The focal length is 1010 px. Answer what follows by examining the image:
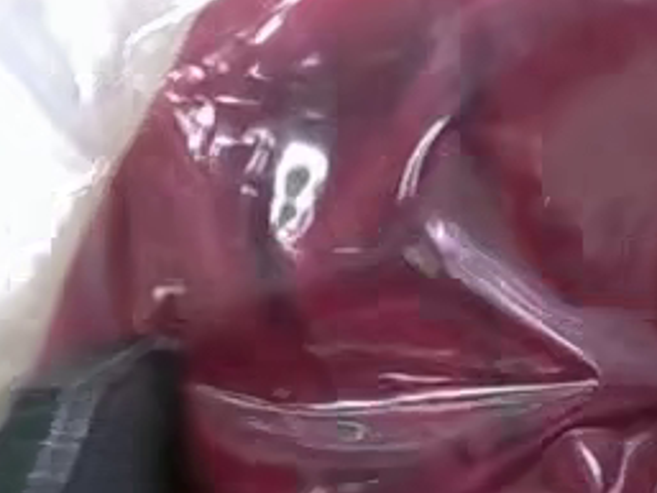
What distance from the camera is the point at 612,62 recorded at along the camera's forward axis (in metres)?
0.108

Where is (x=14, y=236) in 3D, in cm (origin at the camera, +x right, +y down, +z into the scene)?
(-3.4, -0.1, 11.2)

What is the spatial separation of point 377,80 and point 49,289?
0.041 meters

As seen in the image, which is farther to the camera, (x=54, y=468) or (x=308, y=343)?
(x=308, y=343)

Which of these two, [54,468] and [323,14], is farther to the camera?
[323,14]

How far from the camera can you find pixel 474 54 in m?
0.108

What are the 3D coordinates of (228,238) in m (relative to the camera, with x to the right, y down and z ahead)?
(-0.010, -0.001, 0.102)

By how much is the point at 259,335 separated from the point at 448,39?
0.037 meters

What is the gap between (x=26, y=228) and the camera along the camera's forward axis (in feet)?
0.368

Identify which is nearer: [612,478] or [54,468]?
[54,468]

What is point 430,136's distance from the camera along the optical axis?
0.349ft

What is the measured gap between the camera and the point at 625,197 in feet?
0.346

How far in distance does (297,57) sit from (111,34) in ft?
0.080

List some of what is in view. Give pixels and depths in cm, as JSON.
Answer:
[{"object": "cap", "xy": [584, 236], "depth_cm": 10.5}]

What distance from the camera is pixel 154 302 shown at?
0.332 feet

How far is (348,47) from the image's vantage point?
0.108 metres

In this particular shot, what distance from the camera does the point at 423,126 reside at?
107mm
